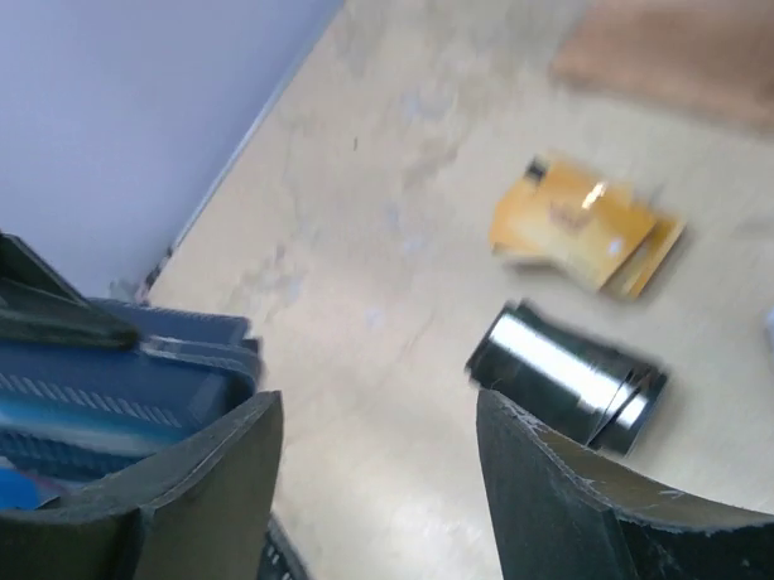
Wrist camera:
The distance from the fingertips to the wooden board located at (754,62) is 35.1 centimetres.
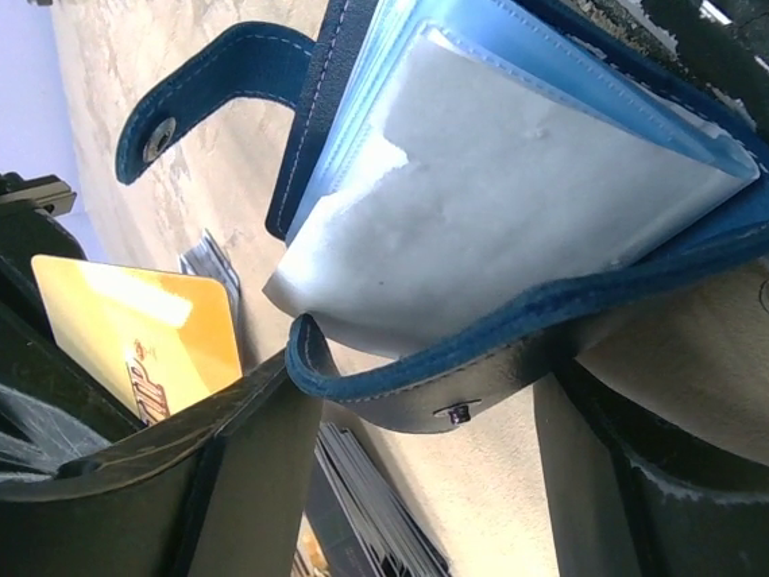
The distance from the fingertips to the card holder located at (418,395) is 5.5 centimetres.
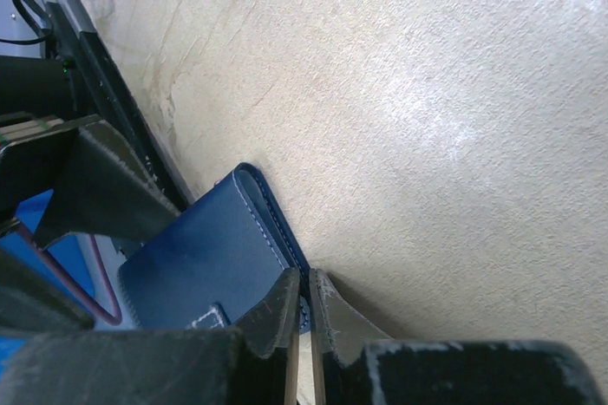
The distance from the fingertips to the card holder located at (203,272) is 5.4 centimetres.
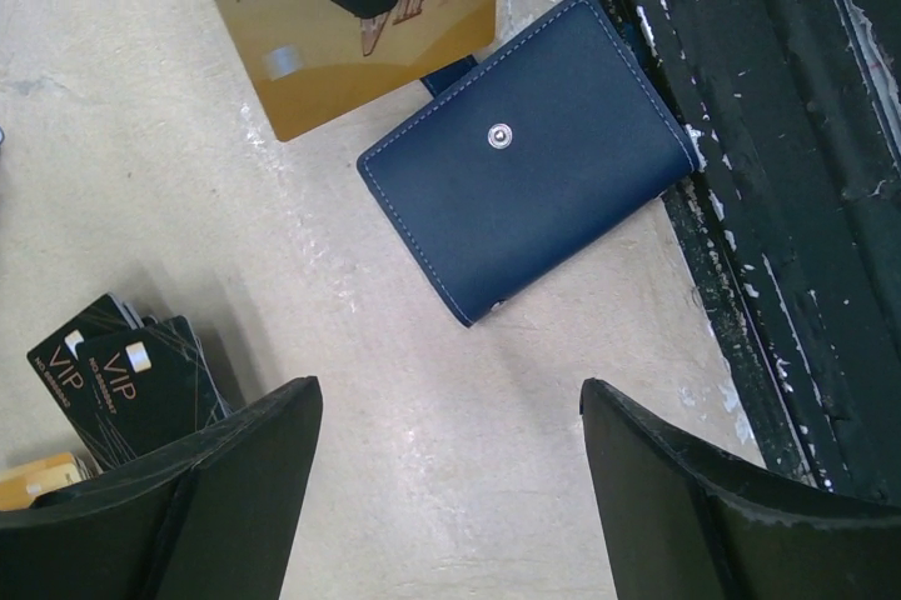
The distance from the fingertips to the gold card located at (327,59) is 10.4 centimetres.
